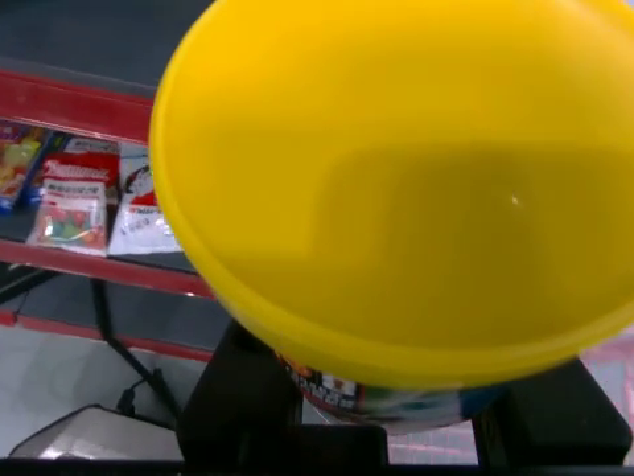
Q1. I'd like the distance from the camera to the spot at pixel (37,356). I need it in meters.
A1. 1.157 meters.

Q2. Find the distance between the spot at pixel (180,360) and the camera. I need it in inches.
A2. 44.7 inches.

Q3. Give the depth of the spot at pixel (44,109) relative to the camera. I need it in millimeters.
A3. 353 millimeters.

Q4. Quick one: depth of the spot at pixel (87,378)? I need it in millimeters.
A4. 1136 millimeters.

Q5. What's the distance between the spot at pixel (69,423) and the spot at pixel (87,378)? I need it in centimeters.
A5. 10.9 centimeters.

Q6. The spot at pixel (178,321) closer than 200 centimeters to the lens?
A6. Yes.

